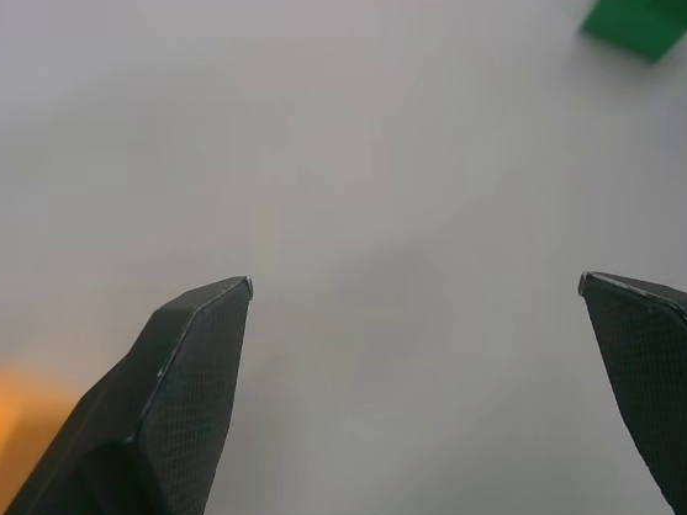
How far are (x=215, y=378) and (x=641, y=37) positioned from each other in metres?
0.190

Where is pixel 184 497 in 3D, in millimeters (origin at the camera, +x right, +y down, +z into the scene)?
(-21, 32, 66)

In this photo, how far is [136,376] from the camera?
0.063 metres

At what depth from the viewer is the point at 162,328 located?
0.071 metres

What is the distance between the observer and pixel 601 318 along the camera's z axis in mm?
91

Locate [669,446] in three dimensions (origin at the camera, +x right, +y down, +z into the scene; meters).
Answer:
(0.048, 0.028, 0.069)

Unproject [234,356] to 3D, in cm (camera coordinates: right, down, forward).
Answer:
(-2.0, 1.8, 9.1)

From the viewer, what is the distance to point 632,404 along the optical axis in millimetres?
79

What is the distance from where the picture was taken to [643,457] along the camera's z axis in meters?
0.074

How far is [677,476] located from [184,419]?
0.230ft

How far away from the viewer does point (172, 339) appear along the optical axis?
0.225ft

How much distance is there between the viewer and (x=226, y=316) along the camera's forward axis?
8.7 cm

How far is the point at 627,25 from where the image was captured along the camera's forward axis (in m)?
0.172

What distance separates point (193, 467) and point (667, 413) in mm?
70

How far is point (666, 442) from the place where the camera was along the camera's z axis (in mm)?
70
